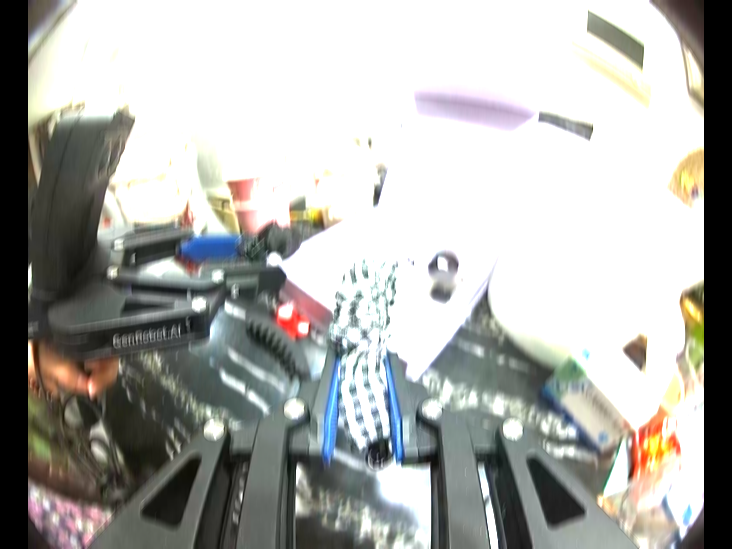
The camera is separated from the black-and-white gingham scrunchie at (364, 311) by 118 mm.
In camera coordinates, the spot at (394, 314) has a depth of 340 mm.
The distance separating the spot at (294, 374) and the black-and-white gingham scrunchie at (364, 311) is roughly 198 mm.
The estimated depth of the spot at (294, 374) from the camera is 274 mm.
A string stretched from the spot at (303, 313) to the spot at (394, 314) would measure 120 mm.
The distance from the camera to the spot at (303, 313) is 343 mm.
